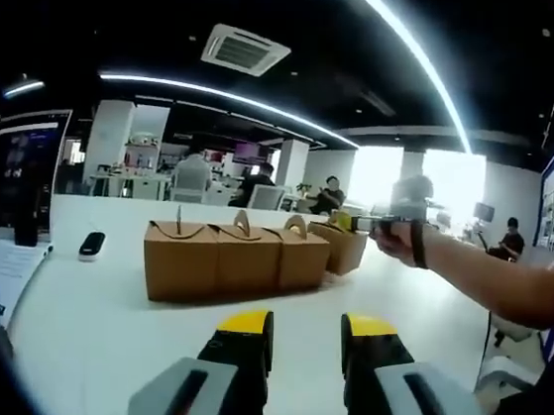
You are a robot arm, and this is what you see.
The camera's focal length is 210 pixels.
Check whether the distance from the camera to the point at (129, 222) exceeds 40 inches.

No.

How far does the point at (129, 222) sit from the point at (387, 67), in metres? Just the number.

2.911

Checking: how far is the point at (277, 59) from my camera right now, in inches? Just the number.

82.6

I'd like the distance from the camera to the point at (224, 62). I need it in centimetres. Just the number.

224.1

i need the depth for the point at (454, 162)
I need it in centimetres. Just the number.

304.8

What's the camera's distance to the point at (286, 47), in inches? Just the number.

72.0

